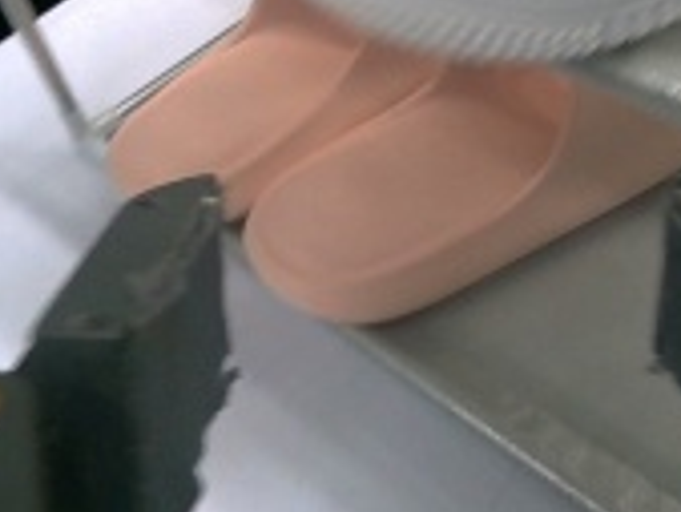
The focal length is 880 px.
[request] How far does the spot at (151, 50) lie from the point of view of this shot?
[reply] It's 0.505m away.
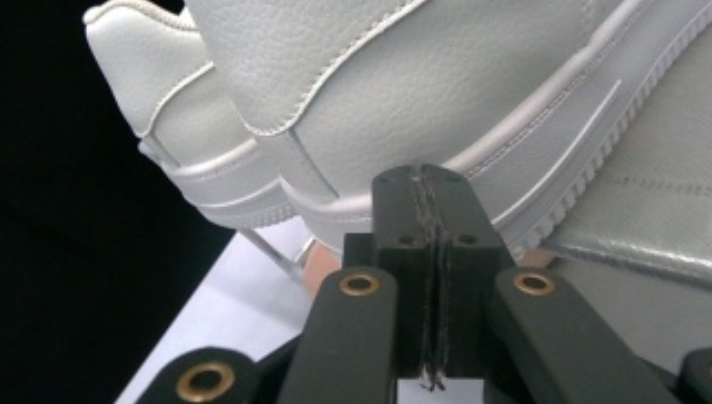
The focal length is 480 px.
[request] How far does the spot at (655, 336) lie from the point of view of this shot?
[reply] It's 0.271m away.
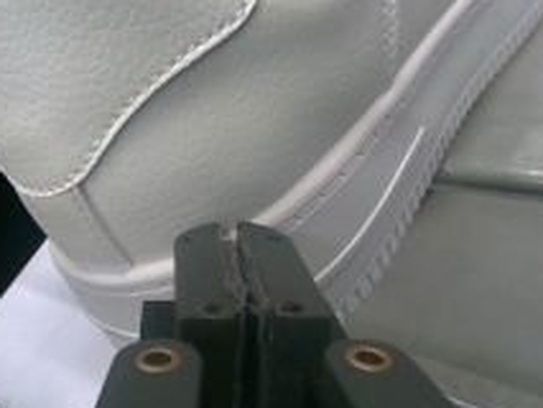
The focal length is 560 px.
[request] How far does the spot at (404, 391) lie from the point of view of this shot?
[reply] It's 0.065m away.
